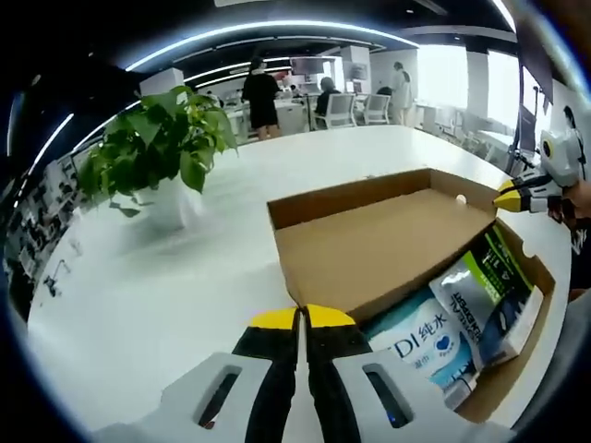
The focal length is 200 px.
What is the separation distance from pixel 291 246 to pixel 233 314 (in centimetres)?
12.0

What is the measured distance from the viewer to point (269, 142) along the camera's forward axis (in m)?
0.832

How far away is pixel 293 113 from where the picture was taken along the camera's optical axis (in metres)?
2.682

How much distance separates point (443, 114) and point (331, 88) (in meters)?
3.045

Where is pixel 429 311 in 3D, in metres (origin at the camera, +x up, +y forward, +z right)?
(-0.091, 0.148, 0.126)

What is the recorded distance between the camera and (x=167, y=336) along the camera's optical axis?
0.186 metres

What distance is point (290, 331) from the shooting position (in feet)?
0.265

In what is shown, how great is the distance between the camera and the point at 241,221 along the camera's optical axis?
0.379 meters

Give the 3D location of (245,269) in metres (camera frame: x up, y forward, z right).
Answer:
(-0.076, 0.280, -0.087)

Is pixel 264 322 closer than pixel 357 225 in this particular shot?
Yes

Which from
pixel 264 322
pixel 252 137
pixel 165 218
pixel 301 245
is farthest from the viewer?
pixel 252 137

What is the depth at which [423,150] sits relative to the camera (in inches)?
24.80

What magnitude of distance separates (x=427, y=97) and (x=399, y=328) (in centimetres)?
571.5

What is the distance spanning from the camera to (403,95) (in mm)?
2523

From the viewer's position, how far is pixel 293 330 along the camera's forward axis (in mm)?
82

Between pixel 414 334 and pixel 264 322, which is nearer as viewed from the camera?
pixel 264 322

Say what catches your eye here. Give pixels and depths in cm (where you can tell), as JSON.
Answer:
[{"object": "lid", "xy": [379, 245], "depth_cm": 19.8}, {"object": "white table", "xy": [138, 305]}, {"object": "potted plant", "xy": [157, 152], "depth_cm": 24.5}, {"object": "blue-and-white pack", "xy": [420, 346], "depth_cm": 12.8}]

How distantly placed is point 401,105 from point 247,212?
3528 millimetres
